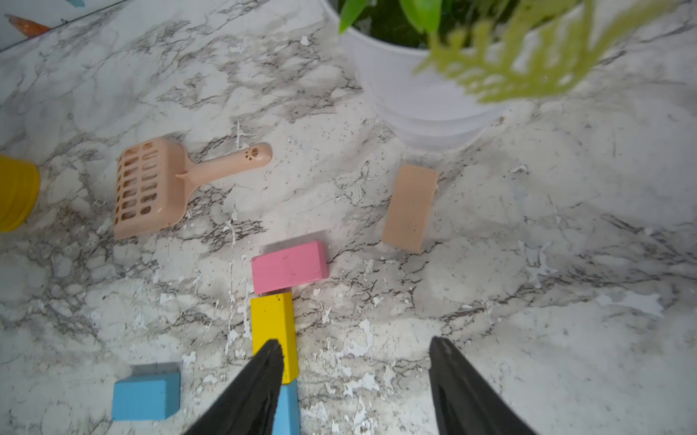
With a tolerance of 4 cm, is the gripper pointed at the yellow rectangular block located at [272, 309]?
no
Give the lateral move that would center the gripper on the light blue rectangular block located at [146, 396].
From here, 17.5 cm to the left.
How far in front of the tool tip does the light blue rectangular block located at [146, 396] sit along the tool axis, ignoring sideways offset?
Roughly 5.8 cm ahead of the tips.
After going 5 cm forward, am I still short of the yellow rectangular block located at [272, 309]?
yes
